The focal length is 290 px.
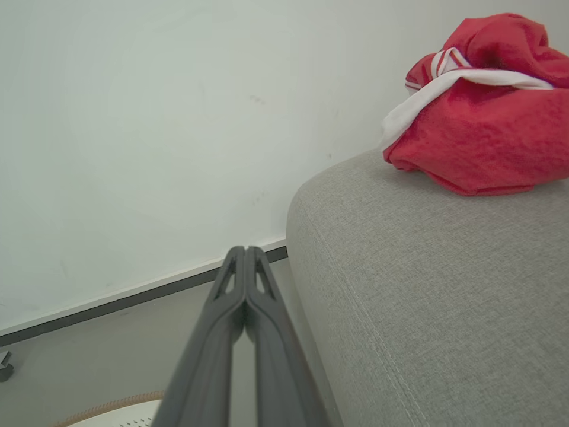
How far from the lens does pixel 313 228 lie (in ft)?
1.251

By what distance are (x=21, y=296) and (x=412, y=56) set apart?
1178 millimetres

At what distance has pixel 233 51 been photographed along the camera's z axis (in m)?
0.577

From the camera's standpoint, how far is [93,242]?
69.5 cm

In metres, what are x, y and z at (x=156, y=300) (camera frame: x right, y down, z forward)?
(-0.386, 0.262, 0.811)

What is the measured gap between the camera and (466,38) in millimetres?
291

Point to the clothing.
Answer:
(487, 137)

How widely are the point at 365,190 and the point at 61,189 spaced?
67.1cm

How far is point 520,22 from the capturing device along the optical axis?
27.2 centimetres

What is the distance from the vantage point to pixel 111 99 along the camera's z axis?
564 millimetres

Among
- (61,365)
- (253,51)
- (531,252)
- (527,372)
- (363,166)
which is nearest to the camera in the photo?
(527,372)

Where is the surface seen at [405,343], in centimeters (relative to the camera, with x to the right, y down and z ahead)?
(8.9, 9.5, 21.6)

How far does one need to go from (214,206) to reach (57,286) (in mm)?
519

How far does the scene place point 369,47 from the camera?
62.7cm

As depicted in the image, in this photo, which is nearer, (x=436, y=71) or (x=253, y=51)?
(x=436, y=71)

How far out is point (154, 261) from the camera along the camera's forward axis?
2.494 feet

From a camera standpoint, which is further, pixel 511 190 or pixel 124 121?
pixel 124 121

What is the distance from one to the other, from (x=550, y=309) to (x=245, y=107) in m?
0.582
